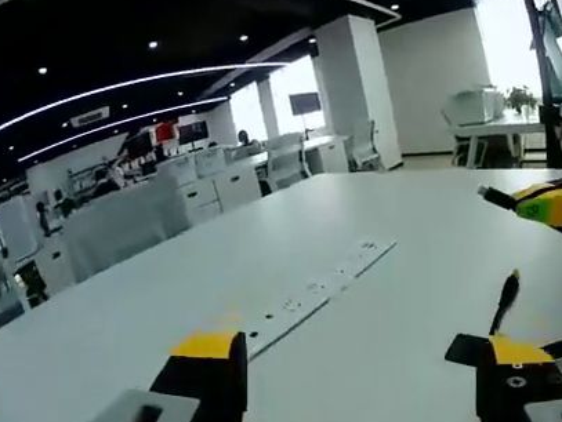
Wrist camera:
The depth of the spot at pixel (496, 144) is 198.2 cm.
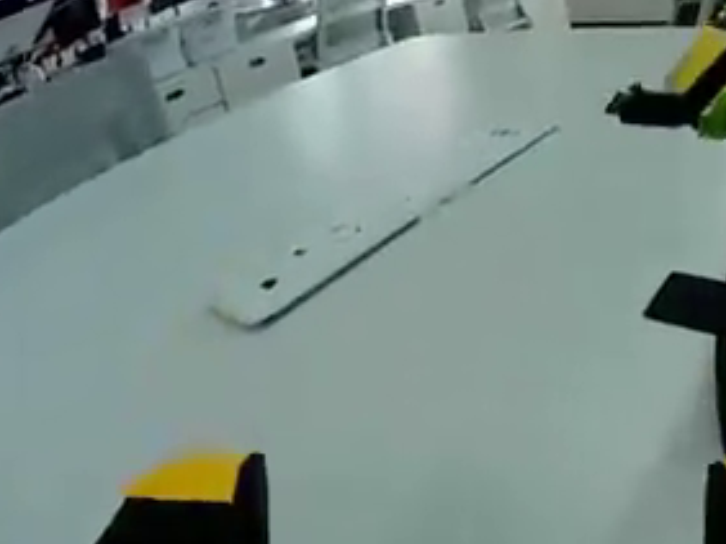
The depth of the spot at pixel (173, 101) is 202.0 cm.
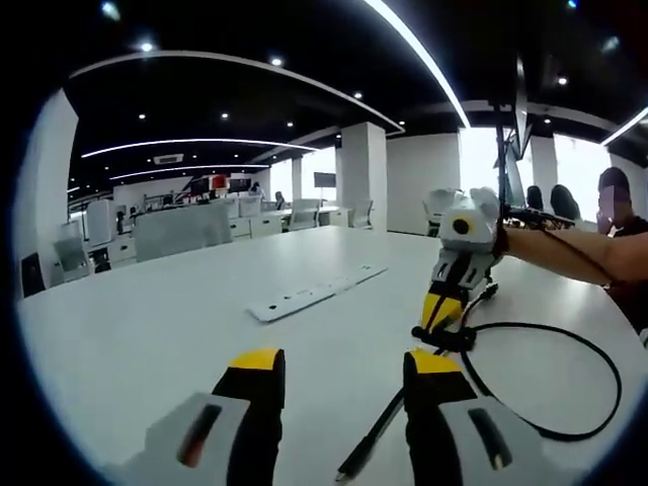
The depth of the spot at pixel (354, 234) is 88.8 cm.
